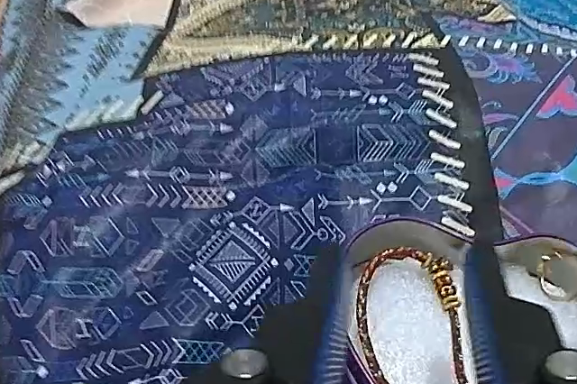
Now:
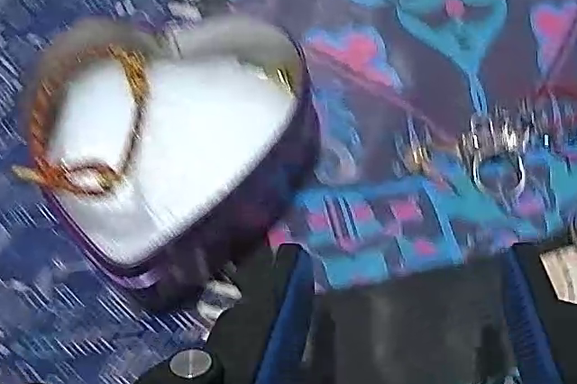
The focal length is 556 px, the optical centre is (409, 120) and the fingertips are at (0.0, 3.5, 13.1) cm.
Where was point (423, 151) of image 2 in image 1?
out of view
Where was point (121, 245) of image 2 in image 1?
out of view
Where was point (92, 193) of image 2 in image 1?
out of view
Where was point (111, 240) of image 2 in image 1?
out of view
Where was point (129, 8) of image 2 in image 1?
[393, 191]
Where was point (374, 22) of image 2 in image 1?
out of view
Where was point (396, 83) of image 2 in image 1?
out of view
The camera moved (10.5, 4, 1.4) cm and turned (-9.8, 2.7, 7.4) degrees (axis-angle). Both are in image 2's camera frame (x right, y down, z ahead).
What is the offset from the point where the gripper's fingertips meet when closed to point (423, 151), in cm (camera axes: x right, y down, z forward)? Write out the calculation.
Same point in image 1: out of view, so can't triangulate
Estimated depth: about 20.8 cm
Right of the camera = (x - centre x) * depth / focal length = (423 - 409) * 20.8 / 556 = 0.5 cm
Down from the camera = (y - centre y) * depth / focal length = (151 - 120) * 20.8 / 556 = 1.2 cm
From the fingertips = (right, down, depth) - fingertips = (0.5, 1.2, 20.8) - (0.0, 3.5, 13.1) = (0.5, -2.3, 7.7) cm
Between the fingers? no
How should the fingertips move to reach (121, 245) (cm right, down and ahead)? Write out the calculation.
Same point in image 1: out of view, so can't triangulate
Estimated depth: about 13.3 cm
Right of the camera: about -7.8 cm
Down from the camera: about 3.4 cm
From the fingertips = (right, down, depth) - fingertips = (-7.8, 3.4, 13.3) - (0.0, 3.5, 13.1) = (-7.8, -0.1, 0.2) cm
Between the fingers? no
